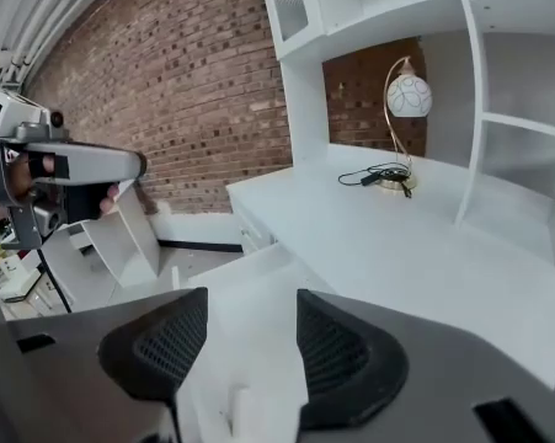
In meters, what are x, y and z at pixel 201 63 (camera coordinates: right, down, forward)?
(-0.453, -0.997, 0.861)

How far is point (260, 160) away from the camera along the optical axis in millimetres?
1183

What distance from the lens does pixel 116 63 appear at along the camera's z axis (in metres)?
0.826

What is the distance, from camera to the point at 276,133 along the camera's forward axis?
1.074 m

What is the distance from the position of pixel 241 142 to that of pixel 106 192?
110.4 centimetres

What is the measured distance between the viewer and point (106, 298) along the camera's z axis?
1168 millimetres

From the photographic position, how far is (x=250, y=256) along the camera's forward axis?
0.461 metres

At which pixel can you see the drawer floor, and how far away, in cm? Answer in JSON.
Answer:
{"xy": [254, 347], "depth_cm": 34.3}

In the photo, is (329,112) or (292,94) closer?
(292,94)

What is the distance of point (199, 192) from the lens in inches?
54.40

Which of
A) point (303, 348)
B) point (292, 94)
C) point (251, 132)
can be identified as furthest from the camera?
point (251, 132)

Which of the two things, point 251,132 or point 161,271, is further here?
point 161,271

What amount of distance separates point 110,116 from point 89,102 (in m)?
0.375

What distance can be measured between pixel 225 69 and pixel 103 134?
137.6 centimetres

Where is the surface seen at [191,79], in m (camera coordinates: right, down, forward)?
(-0.540, -0.928, 0.920)

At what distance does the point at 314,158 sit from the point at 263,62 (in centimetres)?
64.1

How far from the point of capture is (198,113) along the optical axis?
3.436ft

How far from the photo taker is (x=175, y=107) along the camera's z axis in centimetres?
103.1
